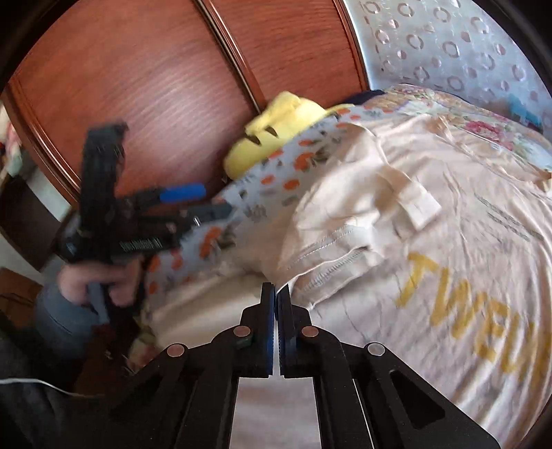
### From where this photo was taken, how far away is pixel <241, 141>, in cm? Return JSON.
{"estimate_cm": 53.7}

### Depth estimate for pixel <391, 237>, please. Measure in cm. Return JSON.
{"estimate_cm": 14.6}

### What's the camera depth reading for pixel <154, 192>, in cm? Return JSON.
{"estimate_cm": 21.0}

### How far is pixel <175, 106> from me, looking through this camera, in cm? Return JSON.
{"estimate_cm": 53.2}

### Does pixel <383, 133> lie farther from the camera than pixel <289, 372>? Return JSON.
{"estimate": true}

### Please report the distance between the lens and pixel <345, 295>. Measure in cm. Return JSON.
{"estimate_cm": 13.7}

